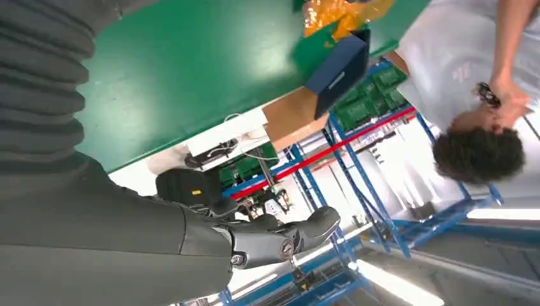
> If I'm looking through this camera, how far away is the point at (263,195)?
396.6 cm
